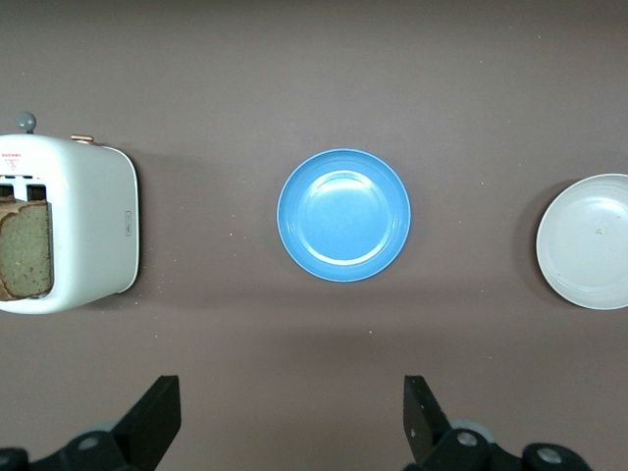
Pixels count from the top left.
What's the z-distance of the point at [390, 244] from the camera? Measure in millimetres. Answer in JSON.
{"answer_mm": 577}
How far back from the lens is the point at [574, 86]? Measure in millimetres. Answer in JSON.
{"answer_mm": 553}
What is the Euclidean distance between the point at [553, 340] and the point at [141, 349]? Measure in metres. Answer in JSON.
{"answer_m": 0.667}
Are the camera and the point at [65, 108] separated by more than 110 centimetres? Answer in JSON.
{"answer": false}
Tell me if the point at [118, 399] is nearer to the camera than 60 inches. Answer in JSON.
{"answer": true}
